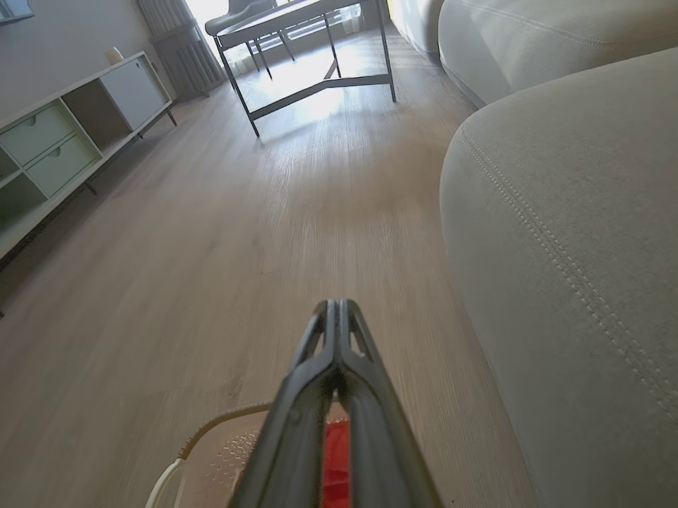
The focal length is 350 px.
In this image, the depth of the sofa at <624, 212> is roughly 24.2 centimeters.
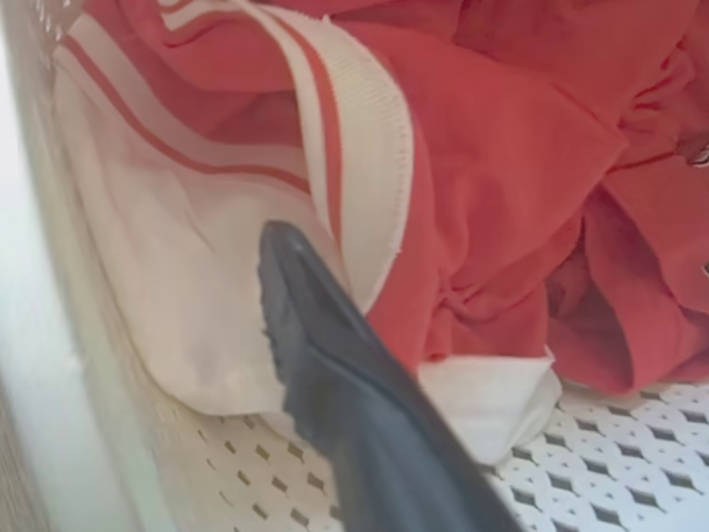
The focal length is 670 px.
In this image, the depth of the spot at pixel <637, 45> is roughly 21.7 centimeters.
